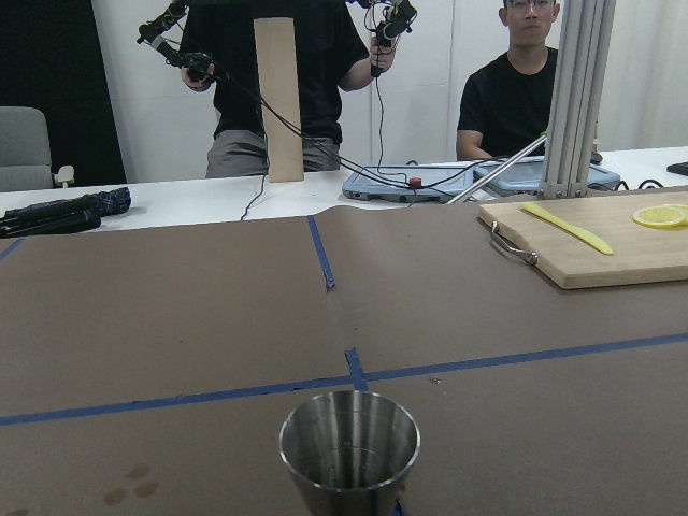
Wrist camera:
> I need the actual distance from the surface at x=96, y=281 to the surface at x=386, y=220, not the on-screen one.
Close to 38.2 cm.
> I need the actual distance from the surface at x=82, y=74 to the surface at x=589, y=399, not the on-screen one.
Close to 241.7 cm.
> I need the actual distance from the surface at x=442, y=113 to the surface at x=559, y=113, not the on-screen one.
Close to 202.3 cm.
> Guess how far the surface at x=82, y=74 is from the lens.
Around 216.9 cm.
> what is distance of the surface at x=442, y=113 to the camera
265.1 cm.
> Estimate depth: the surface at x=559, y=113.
I'd estimate 72.1 cm.
